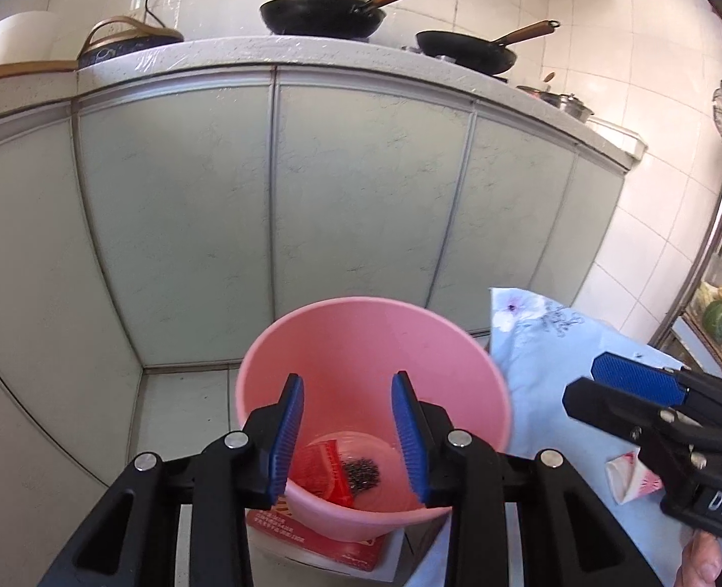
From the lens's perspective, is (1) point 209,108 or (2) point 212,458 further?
(1) point 209,108

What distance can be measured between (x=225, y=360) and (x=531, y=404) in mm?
719

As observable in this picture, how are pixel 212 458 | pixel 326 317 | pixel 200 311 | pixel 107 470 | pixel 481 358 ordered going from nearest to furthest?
pixel 212 458, pixel 481 358, pixel 326 317, pixel 107 470, pixel 200 311

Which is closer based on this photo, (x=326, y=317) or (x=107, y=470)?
(x=326, y=317)

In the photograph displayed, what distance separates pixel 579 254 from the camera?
0.926 meters

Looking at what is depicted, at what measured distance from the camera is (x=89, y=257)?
435 millimetres

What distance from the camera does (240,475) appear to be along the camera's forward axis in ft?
0.213

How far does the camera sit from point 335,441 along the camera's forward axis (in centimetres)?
35.0

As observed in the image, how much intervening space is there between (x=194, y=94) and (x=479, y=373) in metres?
0.569

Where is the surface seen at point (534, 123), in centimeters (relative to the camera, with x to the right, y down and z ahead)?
(42.0, -41.2, 58.1)

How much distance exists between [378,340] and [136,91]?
55.7 cm

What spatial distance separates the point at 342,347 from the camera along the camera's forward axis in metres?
0.338

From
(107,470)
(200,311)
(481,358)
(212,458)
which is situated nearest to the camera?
(212,458)

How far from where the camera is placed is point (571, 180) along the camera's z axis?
716 millimetres

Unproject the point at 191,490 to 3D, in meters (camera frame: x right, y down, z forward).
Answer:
(-0.044, 0.051, 0.060)

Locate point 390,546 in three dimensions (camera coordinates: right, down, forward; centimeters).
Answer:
(4.3, 34.4, 32.0)

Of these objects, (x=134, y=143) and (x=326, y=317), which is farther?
(x=134, y=143)

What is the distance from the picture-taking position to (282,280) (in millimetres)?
655

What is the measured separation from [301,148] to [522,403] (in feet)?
1.666

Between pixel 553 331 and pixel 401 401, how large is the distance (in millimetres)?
326

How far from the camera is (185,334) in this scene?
0.656 meters

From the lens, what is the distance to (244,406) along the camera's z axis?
20.2 centimetres

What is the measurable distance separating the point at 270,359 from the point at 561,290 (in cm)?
114.1
